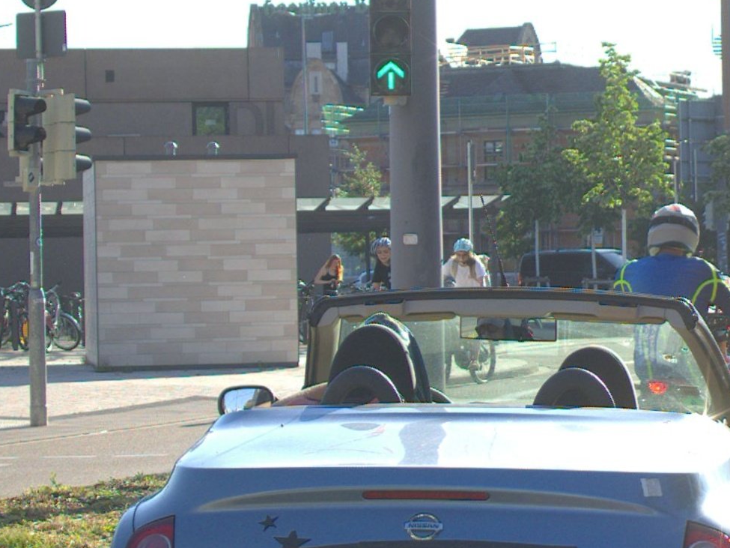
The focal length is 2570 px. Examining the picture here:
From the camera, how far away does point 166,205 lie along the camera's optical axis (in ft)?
114

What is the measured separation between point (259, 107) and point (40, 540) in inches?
2417

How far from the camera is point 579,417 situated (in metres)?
6.86

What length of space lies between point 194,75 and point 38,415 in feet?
155

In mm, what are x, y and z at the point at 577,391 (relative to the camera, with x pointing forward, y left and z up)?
(6977, -581, -319)

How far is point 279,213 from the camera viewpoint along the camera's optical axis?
34934 millimetres

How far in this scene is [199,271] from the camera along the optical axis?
34763 mm

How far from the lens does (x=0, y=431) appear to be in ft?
78.2

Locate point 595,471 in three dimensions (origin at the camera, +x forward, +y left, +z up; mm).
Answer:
(5960, -538, -456)

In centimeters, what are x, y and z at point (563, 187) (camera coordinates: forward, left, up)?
(7173, -555, 239)

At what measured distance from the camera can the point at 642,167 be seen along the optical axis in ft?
177

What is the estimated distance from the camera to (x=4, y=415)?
2585 cm

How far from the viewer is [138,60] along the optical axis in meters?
72.4

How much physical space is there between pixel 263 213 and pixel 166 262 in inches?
57.7

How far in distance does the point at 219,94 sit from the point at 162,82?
163cm

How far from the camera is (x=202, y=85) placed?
7267cm
